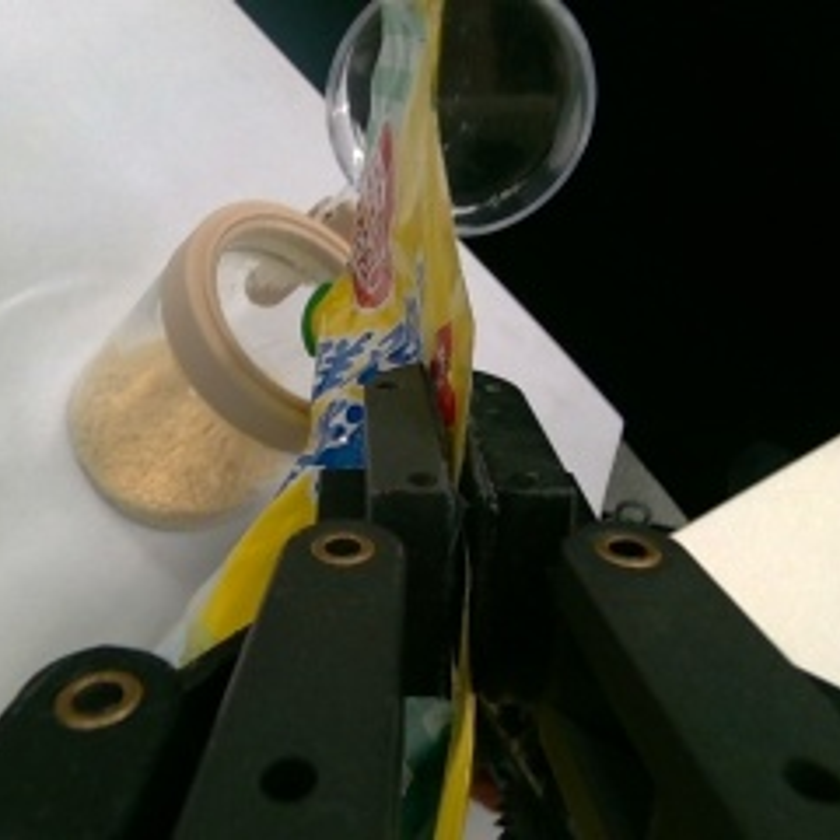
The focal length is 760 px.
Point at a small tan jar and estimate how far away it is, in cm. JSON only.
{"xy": [187, 411], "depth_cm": 22.1}
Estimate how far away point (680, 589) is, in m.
0.067
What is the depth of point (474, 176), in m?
0.249
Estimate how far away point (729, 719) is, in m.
0.053
